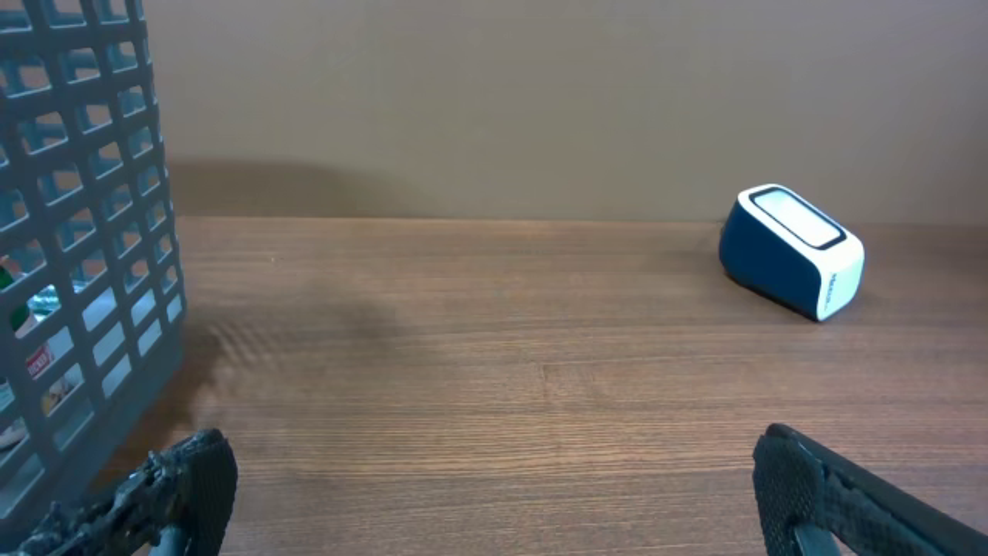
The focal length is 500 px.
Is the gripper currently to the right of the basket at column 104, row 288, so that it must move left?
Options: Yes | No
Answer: Yes
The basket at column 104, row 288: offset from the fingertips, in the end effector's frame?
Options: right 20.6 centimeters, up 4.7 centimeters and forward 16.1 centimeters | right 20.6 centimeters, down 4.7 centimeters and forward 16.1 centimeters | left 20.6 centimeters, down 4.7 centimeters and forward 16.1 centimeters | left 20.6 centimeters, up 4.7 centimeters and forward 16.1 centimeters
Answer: left 20.6 centimeters, down 4.7 centimeters and forward 16.1 centimeters
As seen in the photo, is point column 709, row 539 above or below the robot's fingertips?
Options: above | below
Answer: below
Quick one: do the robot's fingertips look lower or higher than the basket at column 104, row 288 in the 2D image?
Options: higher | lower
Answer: lower
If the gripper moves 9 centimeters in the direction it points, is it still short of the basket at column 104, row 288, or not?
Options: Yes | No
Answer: Yes
